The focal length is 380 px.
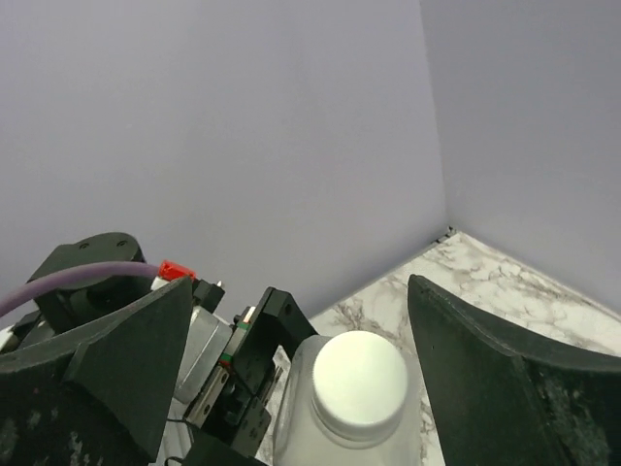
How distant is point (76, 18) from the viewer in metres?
0.488

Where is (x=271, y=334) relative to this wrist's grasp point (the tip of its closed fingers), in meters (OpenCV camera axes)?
(-0.024, 0.050, 0.120)

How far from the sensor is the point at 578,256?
67.8 cm

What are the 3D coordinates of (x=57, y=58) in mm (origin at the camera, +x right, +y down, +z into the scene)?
(-337, -233, 494)

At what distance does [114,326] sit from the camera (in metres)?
0.096

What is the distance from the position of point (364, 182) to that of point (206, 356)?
0.662 m

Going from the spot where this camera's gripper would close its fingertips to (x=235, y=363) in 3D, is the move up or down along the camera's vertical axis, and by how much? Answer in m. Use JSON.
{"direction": "down", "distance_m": 0.059}

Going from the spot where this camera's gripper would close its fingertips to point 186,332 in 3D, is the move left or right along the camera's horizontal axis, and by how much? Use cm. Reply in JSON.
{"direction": "left", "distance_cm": 4.2}

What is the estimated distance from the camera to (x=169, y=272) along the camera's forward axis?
198 mm

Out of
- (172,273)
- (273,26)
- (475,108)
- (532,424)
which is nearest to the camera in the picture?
(532,424)

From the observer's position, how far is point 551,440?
0.200 feet

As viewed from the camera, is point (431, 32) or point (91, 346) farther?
point (431, 32)

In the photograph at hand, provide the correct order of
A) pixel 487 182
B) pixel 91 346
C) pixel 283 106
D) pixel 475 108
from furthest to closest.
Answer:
pixel 487 182 > pixel 475 108 > pixel 283 106 > pixel 91 346

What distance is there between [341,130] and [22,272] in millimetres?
582

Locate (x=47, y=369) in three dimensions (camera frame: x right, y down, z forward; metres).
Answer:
(-0.050, 0.025, 0.070)

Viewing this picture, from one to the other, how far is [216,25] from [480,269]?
689 mm

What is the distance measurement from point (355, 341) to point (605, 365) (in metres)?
0.104

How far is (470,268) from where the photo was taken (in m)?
0.834

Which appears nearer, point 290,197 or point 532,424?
point 532,424

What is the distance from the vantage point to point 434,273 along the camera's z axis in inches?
33.51

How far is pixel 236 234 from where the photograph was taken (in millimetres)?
717

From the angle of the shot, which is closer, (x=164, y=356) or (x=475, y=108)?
(x=164, y=356)

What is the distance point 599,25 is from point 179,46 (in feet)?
1.860

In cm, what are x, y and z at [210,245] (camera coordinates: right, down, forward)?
(-19.0, 1.7, 70.1)

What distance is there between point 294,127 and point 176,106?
0.204 meters

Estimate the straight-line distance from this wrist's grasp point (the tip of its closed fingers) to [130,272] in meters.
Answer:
0.142

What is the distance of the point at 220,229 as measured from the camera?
2.291 feet
